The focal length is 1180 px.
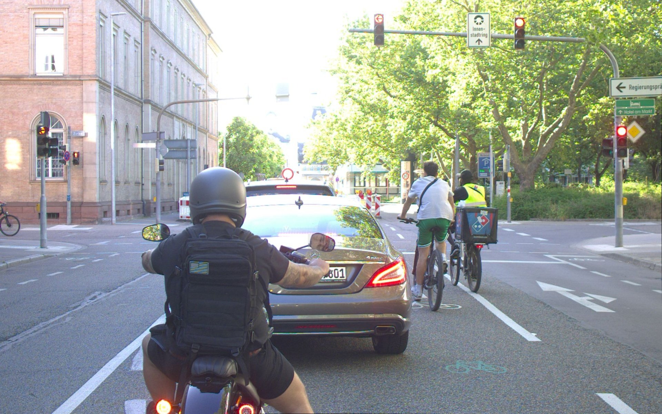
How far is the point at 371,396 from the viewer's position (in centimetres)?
868

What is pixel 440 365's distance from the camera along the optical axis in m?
10.2

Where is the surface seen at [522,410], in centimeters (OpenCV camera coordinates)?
(135, 143, 824)

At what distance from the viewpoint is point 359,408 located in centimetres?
816

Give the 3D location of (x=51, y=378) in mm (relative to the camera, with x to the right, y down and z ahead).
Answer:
(-2230, 1406, 9515)

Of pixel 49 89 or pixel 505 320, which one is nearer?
pixel 505 320

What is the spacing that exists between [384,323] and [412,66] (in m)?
61.1

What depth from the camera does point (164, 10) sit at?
63.3m

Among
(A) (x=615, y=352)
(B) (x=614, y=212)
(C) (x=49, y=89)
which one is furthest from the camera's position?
(B) (x=614, y=212)

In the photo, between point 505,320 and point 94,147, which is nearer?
point 505,320

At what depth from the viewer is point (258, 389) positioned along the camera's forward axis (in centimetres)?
509

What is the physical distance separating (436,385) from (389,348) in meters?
1.04

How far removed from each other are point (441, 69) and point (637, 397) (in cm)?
5208

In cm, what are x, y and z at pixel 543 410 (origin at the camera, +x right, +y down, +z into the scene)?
(149, 143, 820)

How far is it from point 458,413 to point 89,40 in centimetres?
4240

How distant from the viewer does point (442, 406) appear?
8.32 m

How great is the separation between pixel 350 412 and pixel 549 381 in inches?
77.6

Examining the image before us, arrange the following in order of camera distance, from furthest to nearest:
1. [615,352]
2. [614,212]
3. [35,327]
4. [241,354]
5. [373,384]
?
1. [614,212]
2. [35,327]
3. [615,352]
4. [373,384]
5. [241,354]

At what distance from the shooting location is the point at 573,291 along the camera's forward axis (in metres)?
17.8

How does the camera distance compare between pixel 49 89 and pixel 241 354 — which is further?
pixel 49 89

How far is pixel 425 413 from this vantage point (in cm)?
803

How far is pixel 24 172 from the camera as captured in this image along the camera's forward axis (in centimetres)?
4836

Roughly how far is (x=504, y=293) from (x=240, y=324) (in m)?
12.6
